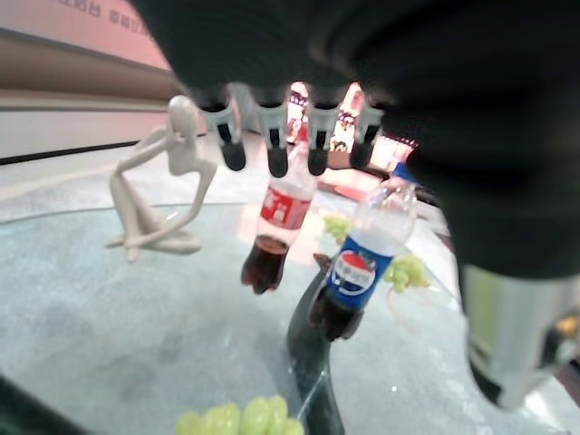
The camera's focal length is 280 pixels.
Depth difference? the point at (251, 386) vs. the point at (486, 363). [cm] 14.9 cm
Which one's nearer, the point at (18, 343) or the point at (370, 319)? the point at (18, 343)
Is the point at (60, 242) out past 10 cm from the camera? yes
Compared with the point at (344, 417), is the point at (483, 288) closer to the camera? yes
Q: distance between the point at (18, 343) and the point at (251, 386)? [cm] 19.6 cm
